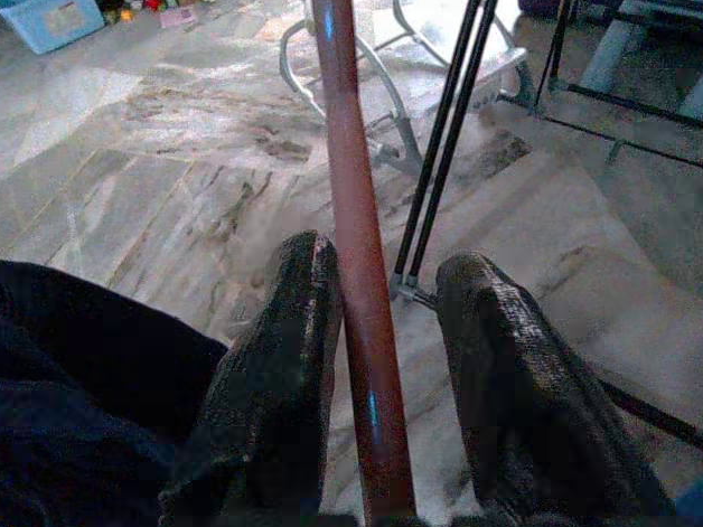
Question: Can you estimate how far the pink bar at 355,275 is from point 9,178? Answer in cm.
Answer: roughly 144.2 cm

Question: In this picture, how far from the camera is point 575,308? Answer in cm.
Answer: roughly 85.6 cm

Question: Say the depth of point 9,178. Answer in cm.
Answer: roughly 119.4 cm

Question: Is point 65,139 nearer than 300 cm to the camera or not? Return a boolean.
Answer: true

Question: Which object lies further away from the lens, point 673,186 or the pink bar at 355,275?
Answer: point 673,186

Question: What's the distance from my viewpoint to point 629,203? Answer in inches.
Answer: roughly 38.4 in

